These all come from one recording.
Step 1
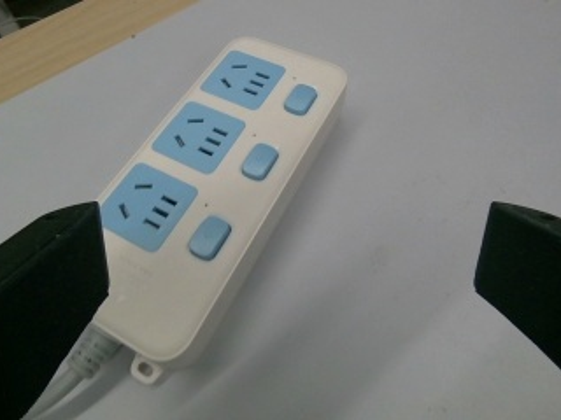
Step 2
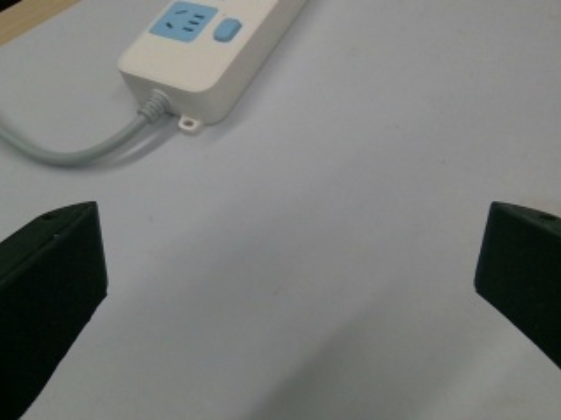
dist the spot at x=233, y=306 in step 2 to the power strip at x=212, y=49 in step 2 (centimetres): 14.6
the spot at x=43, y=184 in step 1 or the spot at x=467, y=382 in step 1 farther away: spot at x=43, y=184 in step 1
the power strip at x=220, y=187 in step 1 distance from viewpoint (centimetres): 16.7
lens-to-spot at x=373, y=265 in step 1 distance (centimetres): 18.1
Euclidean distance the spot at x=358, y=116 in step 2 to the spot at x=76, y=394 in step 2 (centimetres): 19.9
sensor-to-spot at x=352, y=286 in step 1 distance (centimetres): 17.6
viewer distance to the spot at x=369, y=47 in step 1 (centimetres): 25.2
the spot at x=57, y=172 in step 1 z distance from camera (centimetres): 20.6
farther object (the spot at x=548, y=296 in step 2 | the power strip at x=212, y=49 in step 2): power strip at x=212, y=49 in step 2
